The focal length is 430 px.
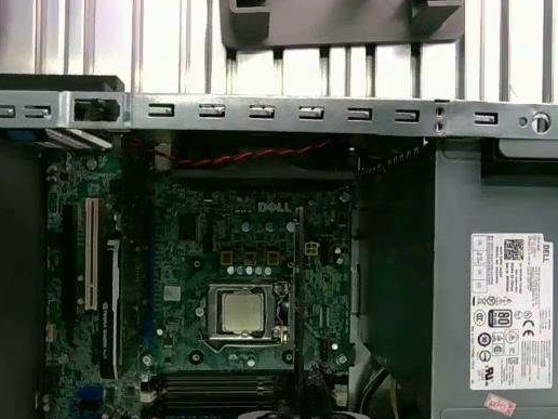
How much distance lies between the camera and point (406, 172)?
0.254 meters

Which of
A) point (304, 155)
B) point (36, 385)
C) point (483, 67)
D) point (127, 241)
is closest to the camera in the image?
point (304, 155)

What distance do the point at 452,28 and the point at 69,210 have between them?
13.83 inches

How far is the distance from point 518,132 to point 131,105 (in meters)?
0.177

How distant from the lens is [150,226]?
331 millimetres

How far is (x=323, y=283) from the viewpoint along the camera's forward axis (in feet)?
1.146

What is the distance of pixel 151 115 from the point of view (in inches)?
7.43

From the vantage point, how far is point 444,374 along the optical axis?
210mm

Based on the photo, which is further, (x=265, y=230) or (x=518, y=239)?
(x=265, y=230)

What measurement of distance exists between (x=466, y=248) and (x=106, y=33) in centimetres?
32.2

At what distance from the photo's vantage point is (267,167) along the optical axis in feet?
0.672

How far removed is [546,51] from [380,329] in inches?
11.32

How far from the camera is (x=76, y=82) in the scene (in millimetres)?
217

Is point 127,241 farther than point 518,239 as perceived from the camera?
Yes

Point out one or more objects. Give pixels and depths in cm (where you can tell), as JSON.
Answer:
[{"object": "processor socket", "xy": [242, 312], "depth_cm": 33.9}, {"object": "ram", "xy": [297, 283]}, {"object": "board", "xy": [199, 238], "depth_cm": 34.4}]

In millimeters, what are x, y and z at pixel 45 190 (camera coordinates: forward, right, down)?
(336, -185, -16)

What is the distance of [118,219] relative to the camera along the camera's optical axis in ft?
0.915

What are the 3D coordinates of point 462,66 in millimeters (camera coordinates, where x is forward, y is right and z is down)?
(376, 159, -124)
